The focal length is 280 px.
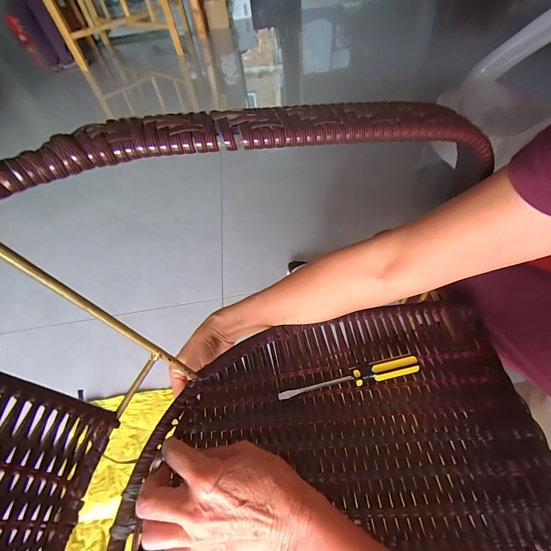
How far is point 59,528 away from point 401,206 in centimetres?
121.8

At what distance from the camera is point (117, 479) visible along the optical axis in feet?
2.053

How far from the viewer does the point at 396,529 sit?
0.224m

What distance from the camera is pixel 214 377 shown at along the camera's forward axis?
0.300 metres

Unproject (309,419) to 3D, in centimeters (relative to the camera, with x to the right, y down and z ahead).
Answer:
(3.5, 14.4, 27.7)

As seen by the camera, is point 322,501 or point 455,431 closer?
point 322,501

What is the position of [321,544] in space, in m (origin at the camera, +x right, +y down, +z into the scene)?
(0.031, 0.180, 0.186)

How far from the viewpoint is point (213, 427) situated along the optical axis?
0.909ft

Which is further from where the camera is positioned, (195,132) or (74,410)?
(74,410)

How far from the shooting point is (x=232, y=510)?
19.7cm

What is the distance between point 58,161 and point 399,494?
1.145ft

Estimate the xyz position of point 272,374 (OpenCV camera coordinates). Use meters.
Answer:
(-0.004, 0.109, 0.304)

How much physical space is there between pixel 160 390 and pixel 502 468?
2.408 feet

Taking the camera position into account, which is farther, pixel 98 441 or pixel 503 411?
pixel 503 411

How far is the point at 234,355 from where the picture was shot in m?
0.313

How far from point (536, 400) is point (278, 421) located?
0.392 meters

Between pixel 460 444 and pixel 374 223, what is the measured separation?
3.232ft

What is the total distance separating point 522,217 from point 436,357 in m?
0.173

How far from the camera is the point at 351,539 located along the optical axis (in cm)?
18.5

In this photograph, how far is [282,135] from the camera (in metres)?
0.175

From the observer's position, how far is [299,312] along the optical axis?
0.311m

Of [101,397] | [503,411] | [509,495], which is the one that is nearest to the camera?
[509,495]

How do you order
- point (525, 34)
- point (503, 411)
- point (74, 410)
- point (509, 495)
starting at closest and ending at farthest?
1. point (74, 410)
2. point (509, 495)
3. point (503, 411)
4. point (525, 34)
